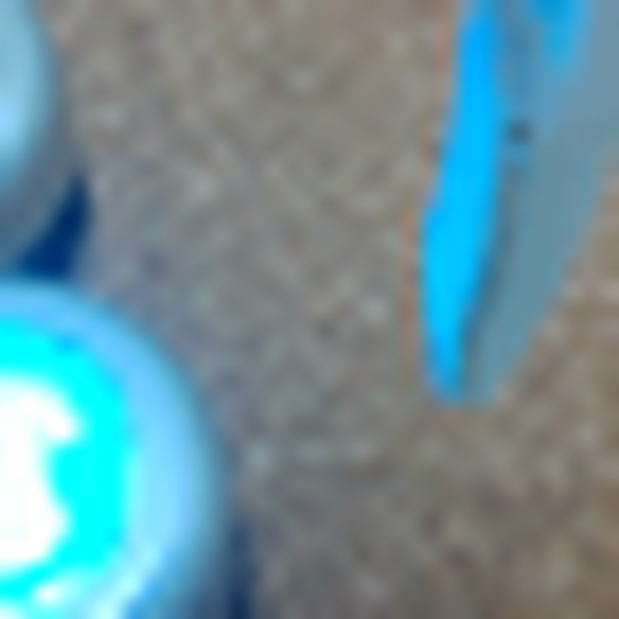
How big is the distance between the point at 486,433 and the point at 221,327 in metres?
0.045

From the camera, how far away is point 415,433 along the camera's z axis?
28.1 centimetres

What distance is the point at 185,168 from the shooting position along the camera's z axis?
1.024 feet

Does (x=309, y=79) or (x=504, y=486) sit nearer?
(x=504, y=486)

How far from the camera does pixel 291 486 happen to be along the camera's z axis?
0.906 feet

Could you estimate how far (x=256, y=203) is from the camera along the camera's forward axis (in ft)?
1.009

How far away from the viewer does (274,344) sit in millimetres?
291

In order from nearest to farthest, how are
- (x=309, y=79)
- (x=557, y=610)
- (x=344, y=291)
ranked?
(x=557, y=610), (x=344, y=291), (x=309, y=79)

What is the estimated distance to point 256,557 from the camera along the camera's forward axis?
269 millimetres

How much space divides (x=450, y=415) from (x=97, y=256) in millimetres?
64

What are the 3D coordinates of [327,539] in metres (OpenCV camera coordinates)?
(0.002, 0.033, 0.271)

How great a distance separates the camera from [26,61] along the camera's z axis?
10.99 inches

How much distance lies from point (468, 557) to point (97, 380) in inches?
2.55

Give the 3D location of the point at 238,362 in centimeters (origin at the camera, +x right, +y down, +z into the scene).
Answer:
(-1.1, 0.8, 28.9)

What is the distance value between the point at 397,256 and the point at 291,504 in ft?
0.160

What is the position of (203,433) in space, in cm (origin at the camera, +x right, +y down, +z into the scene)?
(-1.4, 1.6, 23.9)

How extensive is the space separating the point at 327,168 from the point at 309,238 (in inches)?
0.60

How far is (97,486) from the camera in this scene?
0.750 feet

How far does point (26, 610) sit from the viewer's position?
22.1cm

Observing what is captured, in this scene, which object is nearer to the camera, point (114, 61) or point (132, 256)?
point (132, 256)

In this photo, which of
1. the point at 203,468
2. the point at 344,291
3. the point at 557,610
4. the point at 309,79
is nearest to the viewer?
the point at 203,468

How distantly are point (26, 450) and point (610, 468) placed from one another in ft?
0.304
